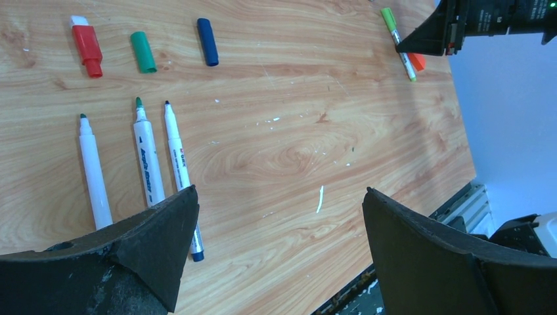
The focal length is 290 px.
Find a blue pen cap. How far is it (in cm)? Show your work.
Position in the image: (203, 24)
Edge pixels: (202, 18), (214, 65)
Size in the image = √((214 - 202)² + (65 - 18)²) = 49 px
Actual size ≈ 4.4 cm
Depth = focal length × actual size / size in the image = 290 × 4.4 / 49 = 26.0 cm
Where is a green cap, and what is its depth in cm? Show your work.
Position in the image: (140, 42)
Edge pixels: (136, 32), (149, 73)
Size in the image = √((149 - 136)² + (73 - 32)²) = 43 px
Actual size ≈ 3.2 cm
Depth = focal length × actual size / size in the image = 290 × 3.2 / 43 = 21.6 cm
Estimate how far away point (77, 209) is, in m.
0.188
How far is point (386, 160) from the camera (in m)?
0.439
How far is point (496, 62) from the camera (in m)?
0.653
